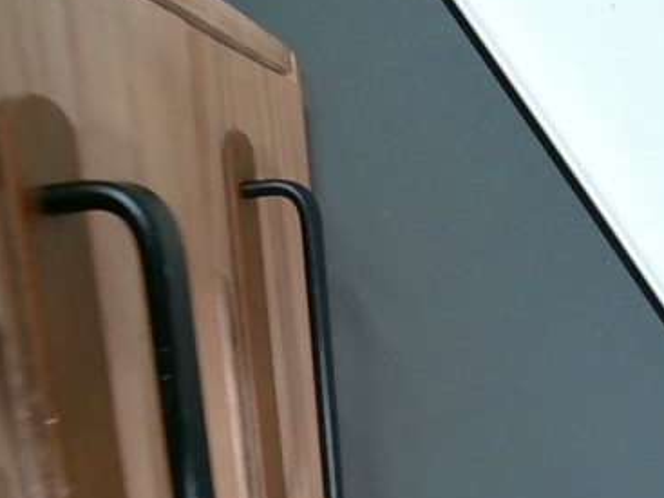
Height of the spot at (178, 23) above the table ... 7.3 in
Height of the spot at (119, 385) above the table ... 10.3 in
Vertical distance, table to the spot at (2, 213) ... 11.6 in
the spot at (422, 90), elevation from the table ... 0.0 in
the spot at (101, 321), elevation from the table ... 10.5 in
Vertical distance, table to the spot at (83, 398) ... 11.0 in
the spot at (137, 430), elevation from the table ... 10.1 in
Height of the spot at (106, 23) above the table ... 9.3 in
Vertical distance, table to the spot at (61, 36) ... 10.3 in
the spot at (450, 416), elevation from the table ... 0.0 in
